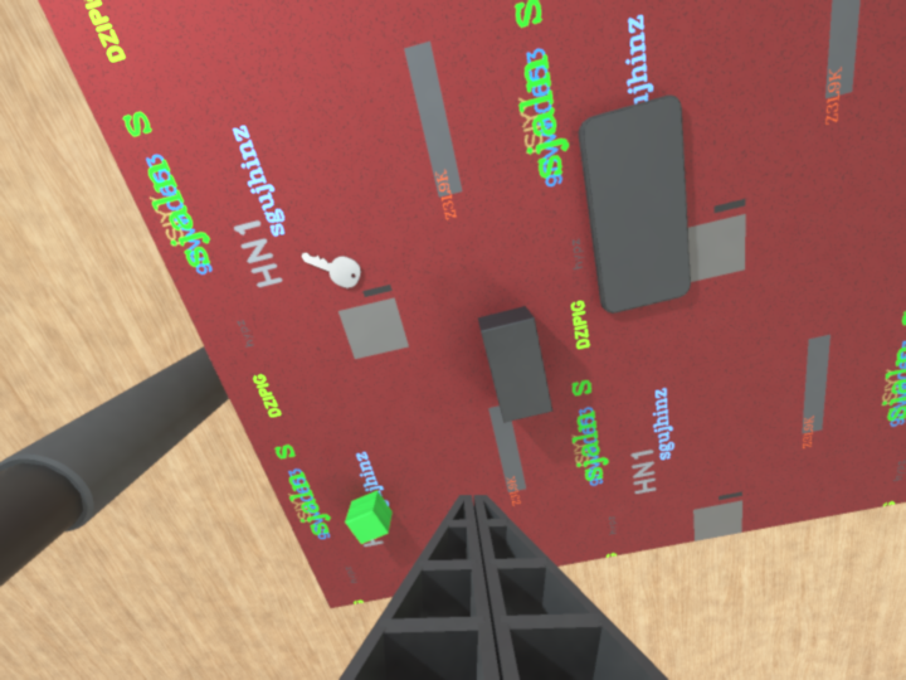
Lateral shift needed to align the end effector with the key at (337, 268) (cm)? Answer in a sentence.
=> Compared with the fingertips, the key at (337, 268) sits off to the side by 9.2 cm left.
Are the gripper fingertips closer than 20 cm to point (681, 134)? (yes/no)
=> No.
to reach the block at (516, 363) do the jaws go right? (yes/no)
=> Yes.
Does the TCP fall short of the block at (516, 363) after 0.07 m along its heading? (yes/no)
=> Yes.
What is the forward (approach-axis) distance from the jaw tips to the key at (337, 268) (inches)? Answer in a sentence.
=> Along the gripper's pointing direction, the key at (337, 268) lies ahead of the fingertips by 8.2 in.
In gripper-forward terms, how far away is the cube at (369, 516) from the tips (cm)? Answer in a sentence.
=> The forward offset of the cube at (369, 516) from the gripper's fingertips along the gripper's axis is 18.7 cm.
